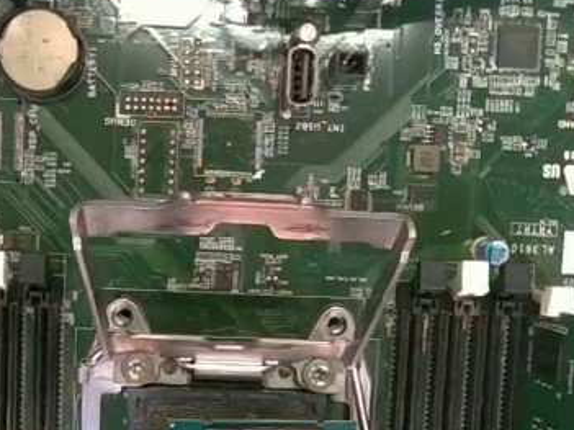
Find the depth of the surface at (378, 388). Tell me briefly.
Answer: Close to 6.8 inches.
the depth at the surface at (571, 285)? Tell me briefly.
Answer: The camera is 7.1 inches from the surface at (571, 285).
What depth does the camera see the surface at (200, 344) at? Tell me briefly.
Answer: About 6.5 inches.
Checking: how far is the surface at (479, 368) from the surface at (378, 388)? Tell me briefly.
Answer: 1.1 inches
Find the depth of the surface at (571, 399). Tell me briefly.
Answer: I'd estimate 5.9 inches.
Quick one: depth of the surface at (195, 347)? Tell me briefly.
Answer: It's roughly 6.4 inches from the lens.
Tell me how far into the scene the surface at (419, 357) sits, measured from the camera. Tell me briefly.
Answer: It's roughly 6.8 inches from the lens.
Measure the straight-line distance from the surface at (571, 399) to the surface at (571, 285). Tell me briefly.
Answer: They're about 1.6 inches apart.
